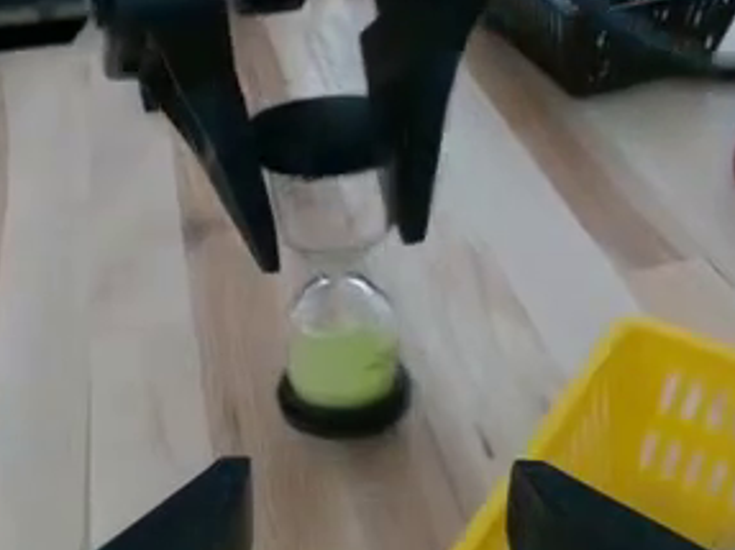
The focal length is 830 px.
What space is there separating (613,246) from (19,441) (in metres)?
0.256

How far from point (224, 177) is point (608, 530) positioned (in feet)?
0.554

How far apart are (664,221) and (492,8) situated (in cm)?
20.1

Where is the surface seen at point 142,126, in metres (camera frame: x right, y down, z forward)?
(-0.128, -0.083, 0.472)

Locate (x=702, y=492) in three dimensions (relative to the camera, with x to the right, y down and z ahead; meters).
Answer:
(0.102, 0.067, 0.258)

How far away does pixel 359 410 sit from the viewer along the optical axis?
284mm

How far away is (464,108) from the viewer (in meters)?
0.469

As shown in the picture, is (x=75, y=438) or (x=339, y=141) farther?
(x=75, y=438)

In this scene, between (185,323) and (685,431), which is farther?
(185,323)

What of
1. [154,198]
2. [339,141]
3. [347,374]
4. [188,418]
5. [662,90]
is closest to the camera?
[339,141]

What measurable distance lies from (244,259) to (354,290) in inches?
4.46

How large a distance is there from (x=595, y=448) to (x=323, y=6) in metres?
0.422

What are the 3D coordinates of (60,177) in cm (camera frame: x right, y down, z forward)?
(-16.3, -5.1, 43.5)

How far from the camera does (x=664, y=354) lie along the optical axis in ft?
0.809

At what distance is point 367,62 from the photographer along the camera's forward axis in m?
0.269

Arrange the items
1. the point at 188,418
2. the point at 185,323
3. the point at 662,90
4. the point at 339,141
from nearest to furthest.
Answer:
1. the point at 339,141
2. the point at 188,418
3. the point at 185,323
4. the point at 662,90

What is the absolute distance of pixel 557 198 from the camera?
1.307ft

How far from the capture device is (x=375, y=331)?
0.903 feet

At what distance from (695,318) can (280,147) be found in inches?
7.37

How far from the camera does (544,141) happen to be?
1.432ft

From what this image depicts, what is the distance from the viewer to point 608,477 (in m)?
0.260

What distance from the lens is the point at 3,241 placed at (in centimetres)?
39.4
